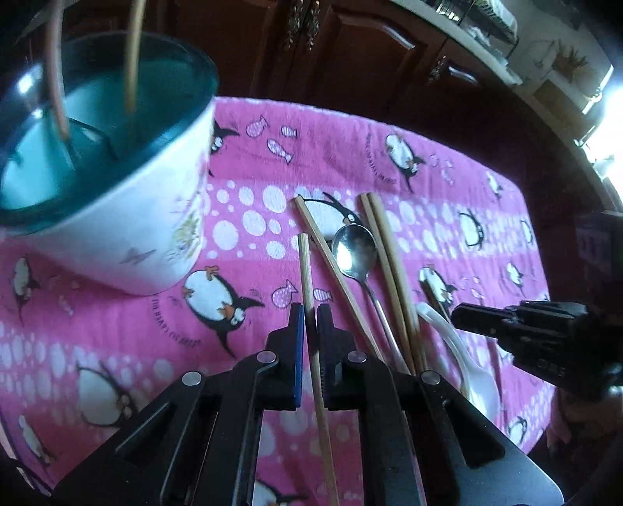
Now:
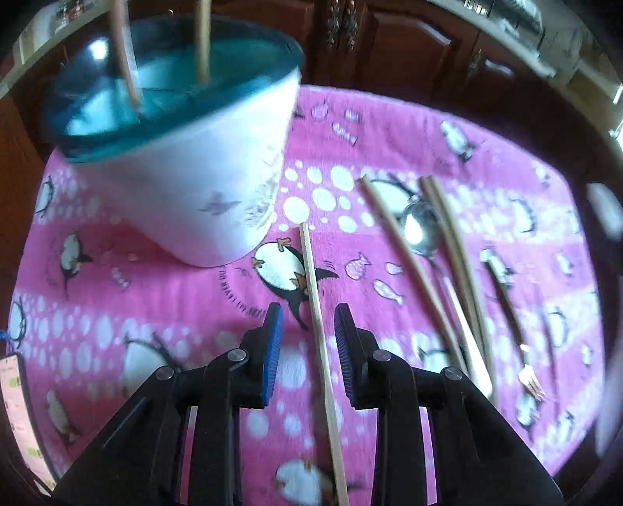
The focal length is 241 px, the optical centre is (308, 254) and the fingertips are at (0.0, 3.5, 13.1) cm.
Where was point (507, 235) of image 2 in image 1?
[451, 251]
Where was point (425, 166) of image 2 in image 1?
[365, 183]
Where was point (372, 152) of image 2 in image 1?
[308, 170]
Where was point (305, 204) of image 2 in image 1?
[234, 229]
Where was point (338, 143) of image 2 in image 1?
[272, 161]
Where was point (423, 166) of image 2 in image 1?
[363, 183]
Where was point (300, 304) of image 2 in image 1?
[227, 334]
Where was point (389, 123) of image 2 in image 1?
[329, 139]
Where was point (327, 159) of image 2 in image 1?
[260, 178]
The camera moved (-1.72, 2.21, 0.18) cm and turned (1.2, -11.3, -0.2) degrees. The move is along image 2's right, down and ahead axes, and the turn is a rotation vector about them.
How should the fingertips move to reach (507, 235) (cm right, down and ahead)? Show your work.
Match in image 1: (451, 251)
Lens distortion: too large to triangulate
Depth by eye ≈ 19.0 cm
Right of the camera ≈ 21.3 cm
Down from the camera ≈ -2.0 cm
Offset = (right, down, depth) − fingertips = (21.3, -2.0, 19.0) − (0.0, 3.5, 13.1) = (21.3, -5.5, 5.9) cm
Between the fingers? no
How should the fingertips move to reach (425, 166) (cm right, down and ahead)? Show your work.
Match in image 1: (365, 183)
Lens distortion: too large to triangulate
Depth by eye ≈ 19.7 cm
Right of the camera ≈ 11.1 cm
Down from the camera ≈ -8.3 cm
Offset = (right, down, depth) − fingertips = (11.1, -8.3, 19.7) − (0.0, 3.5, 13.1) = (11.1, -11.8, 6.6) cm
Between the fingers? no
